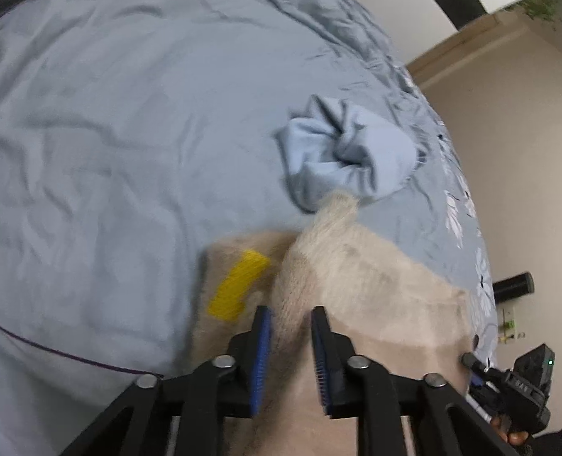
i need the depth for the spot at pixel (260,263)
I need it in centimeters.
Depth: 14.5 cm.

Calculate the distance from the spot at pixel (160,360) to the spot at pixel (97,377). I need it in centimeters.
The distance is about 4.4 cm.

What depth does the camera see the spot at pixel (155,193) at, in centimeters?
It's roughly 15.7 cm from the lens.

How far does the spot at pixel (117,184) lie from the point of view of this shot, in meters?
Depth: 0.144 m.

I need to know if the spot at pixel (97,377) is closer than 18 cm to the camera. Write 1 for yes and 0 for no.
1

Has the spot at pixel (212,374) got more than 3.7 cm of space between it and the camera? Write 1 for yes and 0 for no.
1

